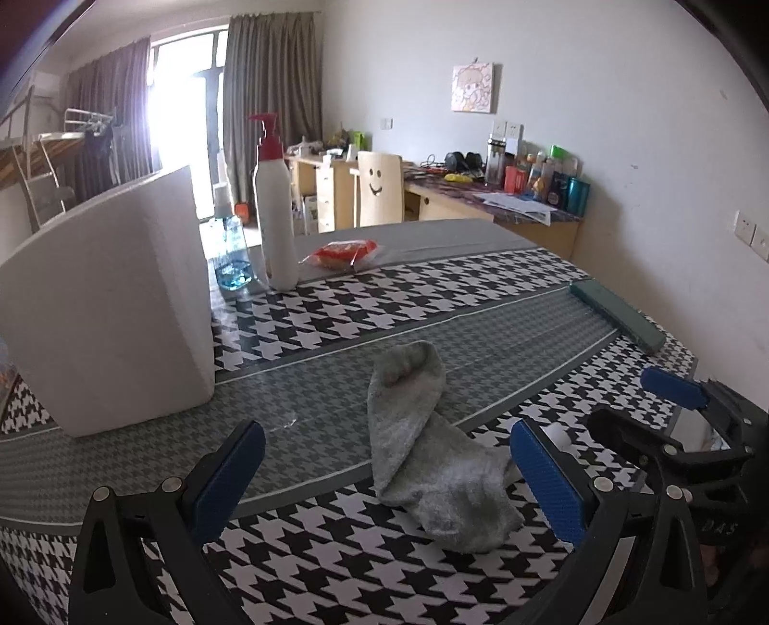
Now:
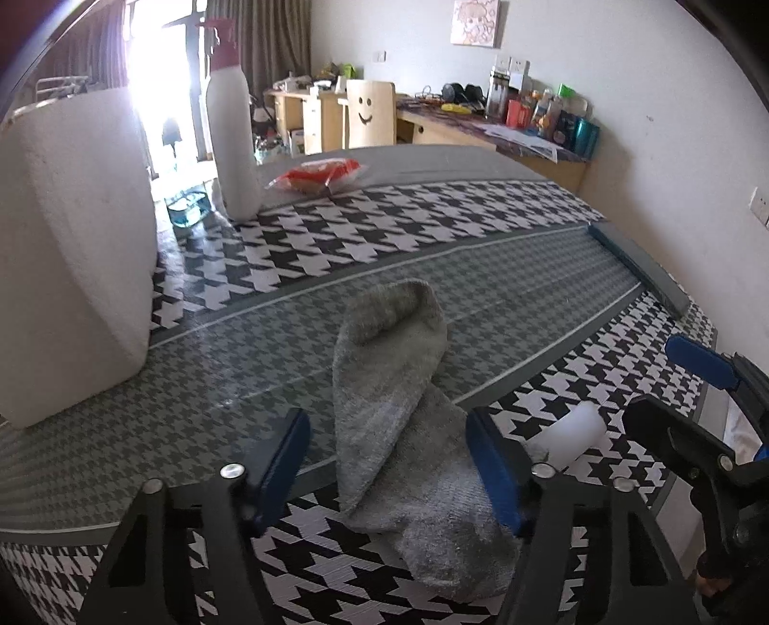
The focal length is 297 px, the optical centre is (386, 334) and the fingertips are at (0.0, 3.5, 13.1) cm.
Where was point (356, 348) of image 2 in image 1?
[384, 388]
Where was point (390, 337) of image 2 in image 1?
[407, 381]
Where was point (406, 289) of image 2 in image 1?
[417, 347]
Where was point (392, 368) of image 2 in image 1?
[409, 400]
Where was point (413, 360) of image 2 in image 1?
[423, 394]
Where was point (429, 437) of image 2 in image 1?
[435, 444]
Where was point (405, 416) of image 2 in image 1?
[418, 429]
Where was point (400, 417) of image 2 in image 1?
[415, 430]
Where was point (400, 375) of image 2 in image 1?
[414, 404]
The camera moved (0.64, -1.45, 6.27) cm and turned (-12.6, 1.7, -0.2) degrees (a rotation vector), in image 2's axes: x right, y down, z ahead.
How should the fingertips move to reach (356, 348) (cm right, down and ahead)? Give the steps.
Match in image 1: (384, 388)
Lens distortion: small
Without the rotation = (384, 388) rotated by (12.6, -1.7, 0.2) degrees = (375, 322)
Parallax in y = 322 − 348 = -26 px
Pixels from centre = 322 − 334 = -12 px
Depth = (focal length × move down − pixels from centre × move ahead) / parallax = (297 × (-1.45) − (-12) × 6.27) / (-26) = (-430.65 − (-75.24)) / (-26) = -355.41 / (-26) = 13.7 cm
Right of the camera = (x − centre x) × depth / focal length = (356 − 386) × 13.7 / 297 = -1.4 cm
Down from the camera = (y − centre y) × depth / focal length = (348 − 334) × 13.7 / 297 = 0.6 cm
From the fingertips = (right, down, depth) − fingertips = (-1.4, 0.6, 13.7) − (0.0, 3.5, 13.1) = (-1.4, -2.9, 0.6) cm
Between the fingers? no
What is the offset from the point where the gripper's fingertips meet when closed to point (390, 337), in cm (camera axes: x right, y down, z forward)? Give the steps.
Match in image 1: (407, 381)
Lens distortion: small
Without the rotation = (407, 381) rotated by (12.6, -1.7, 0.2) degrees = (398, 315)
Parallax in y = 315 − 337 = -22 px
Pixels from centre = 315 − 334 = -19 px
Depth = (focal length × move down − pixels from centre × move ahead) / parallax = (297 × (-1.45) − (-19) × 6.27) / (-22) = (-430.65 − (-119.13)) / (-22) = -311.52 / (-22) = 14.2 cm
Right of the camera = (x − centre x) × depth / focal length = (390 − 386) × 14.2 / 297 = 0.2 cm
Down from the camera = (y − centre y) × depth / focal length = (337 − 334) × 14.2 / 297 = 0.1 cm
From the fingertips = (right, down, depth) − fingertips = (0.2, 0.1, 14.2) − (0.0, 3.5, 13.1) = (0.2, -3.4, 1.1) cm
Between the fingers? no
